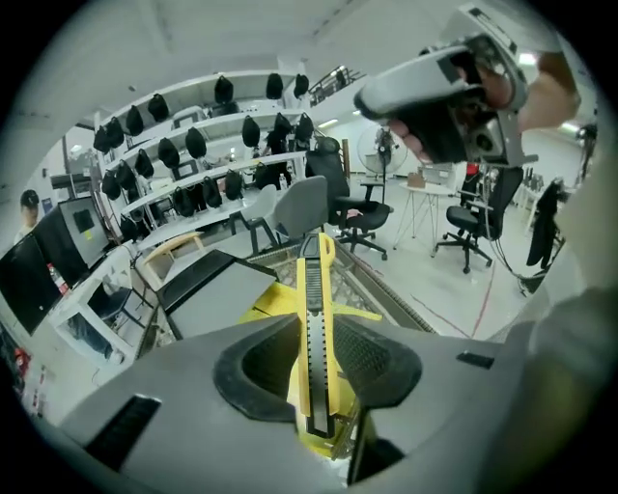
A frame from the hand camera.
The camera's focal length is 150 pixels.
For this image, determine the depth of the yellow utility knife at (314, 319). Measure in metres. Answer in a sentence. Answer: From where the picture was taken, the yellow utility knife at (314, 319) is about 0.103 m away.
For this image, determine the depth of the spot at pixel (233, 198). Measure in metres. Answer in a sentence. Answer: From where the picture was taken, the spot at pixel (233, 198) is about 1.112 m away.
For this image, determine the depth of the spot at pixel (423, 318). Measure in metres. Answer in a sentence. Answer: From where the picture was taken, the spot at pixel (423, 318) is about 0.195 m away.
